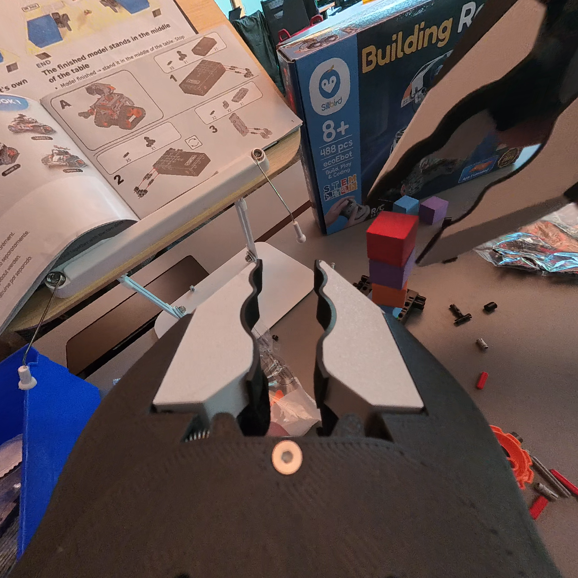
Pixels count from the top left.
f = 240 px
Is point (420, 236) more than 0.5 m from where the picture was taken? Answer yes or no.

No

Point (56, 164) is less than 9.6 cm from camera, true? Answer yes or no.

No

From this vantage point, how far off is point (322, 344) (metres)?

0.080 m

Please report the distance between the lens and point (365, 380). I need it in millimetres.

69 mm

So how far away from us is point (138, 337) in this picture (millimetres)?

380 mm

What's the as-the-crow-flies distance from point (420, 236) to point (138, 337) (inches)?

17.7 in

